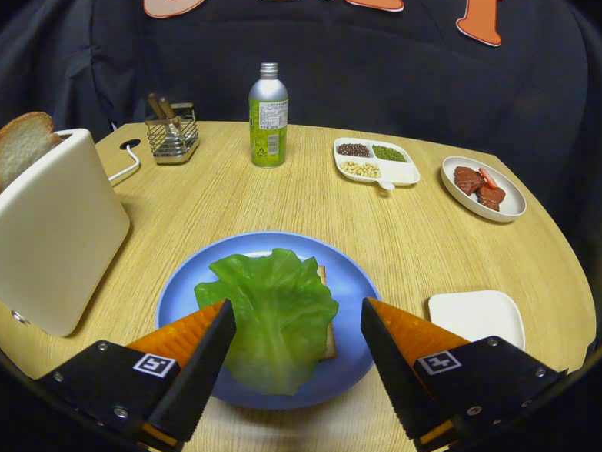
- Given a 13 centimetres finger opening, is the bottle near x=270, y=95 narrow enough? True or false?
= true
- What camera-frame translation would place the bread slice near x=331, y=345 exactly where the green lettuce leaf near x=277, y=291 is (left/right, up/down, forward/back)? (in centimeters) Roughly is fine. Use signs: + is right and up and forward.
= -5, 6, 2
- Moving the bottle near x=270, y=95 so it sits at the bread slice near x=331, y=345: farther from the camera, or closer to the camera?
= closer
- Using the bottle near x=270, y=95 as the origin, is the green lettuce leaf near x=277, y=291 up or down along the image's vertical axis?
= down
